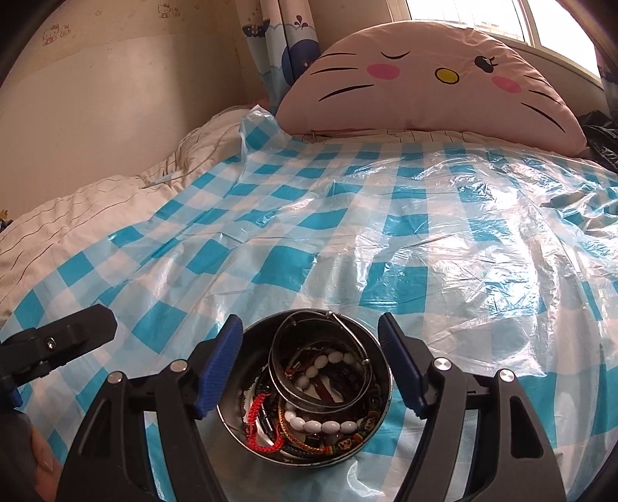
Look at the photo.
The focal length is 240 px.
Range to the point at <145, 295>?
23.5 centimetres

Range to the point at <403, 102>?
55.0 centimetres

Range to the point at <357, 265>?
22.3 centimetres

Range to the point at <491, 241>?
20.7 centimetres

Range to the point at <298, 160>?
58.9 centimetres

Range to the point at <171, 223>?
36.9 centimetres

